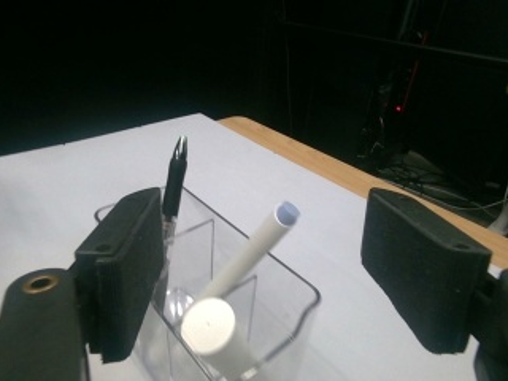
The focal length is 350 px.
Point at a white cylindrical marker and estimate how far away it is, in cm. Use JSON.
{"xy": [213, 338], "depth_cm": 15.4}
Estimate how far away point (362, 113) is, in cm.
151.6
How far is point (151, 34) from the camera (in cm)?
101.3
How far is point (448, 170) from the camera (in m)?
1.64
